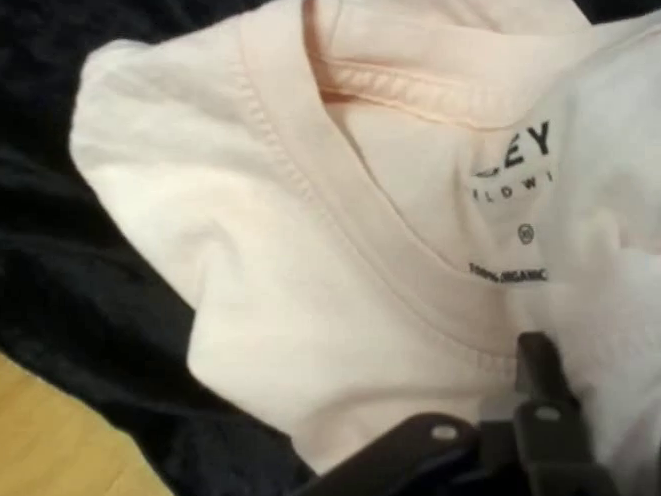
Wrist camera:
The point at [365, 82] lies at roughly 188 millimeters from the camera.
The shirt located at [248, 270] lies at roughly 183 millimeters from the camera.
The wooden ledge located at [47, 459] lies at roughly 277 millimeters from the camera.
